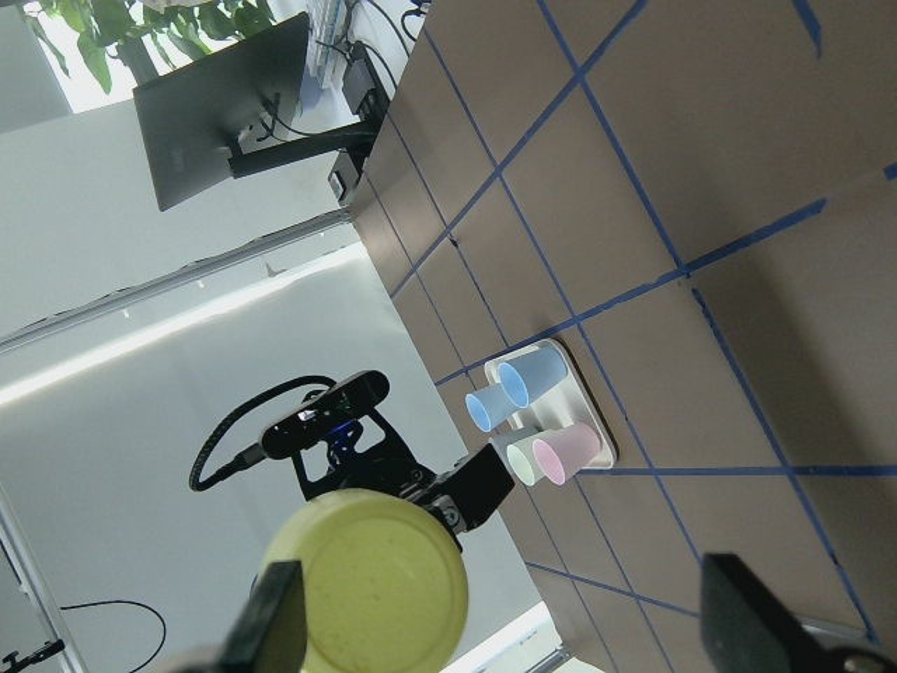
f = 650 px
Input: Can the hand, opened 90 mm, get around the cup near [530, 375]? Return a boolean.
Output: true
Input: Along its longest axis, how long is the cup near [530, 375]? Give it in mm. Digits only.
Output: 101
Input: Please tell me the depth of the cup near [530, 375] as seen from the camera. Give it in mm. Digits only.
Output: 962
